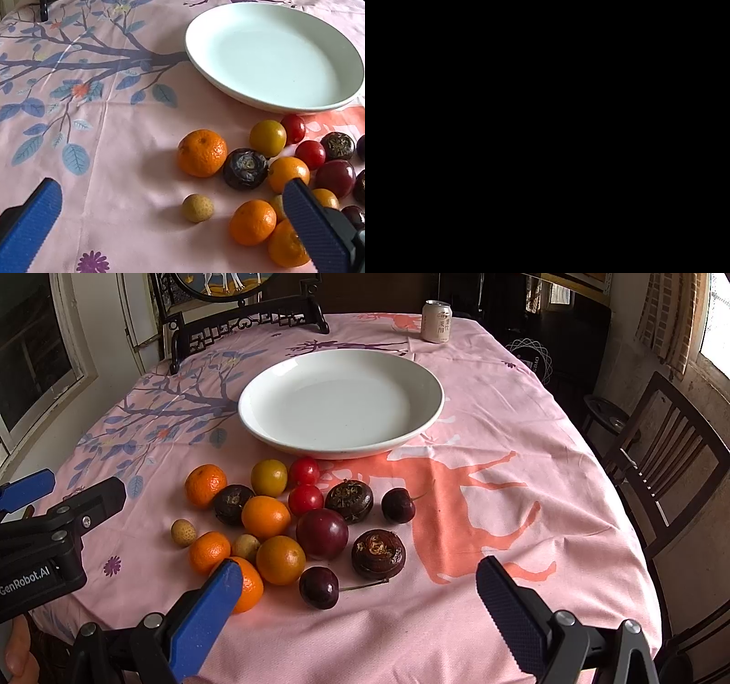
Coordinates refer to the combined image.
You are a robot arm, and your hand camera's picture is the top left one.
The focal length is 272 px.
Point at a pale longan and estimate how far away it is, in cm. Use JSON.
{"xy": [197, 207], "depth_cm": 20.3}
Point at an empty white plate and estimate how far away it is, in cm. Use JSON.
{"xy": [274, 56], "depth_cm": 36.1}
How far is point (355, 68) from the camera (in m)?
0.305
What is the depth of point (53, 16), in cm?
51.7
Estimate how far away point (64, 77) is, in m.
0.362
